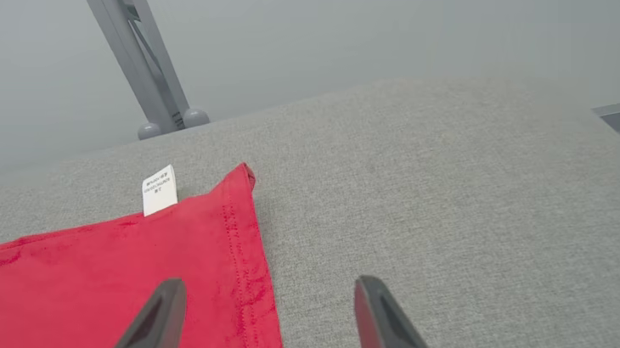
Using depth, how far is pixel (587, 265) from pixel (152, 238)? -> 0.227 m
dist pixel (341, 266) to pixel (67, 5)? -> 0.533 m
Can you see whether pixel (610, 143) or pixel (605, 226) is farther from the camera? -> Pixel (610, 143)
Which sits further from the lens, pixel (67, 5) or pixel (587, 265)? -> Pixel (67, 5)
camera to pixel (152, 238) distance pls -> 0.239 m
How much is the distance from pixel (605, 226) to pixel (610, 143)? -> 0.086 m
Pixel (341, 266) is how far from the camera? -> 0.216 m
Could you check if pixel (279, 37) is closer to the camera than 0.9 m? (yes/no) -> Yes
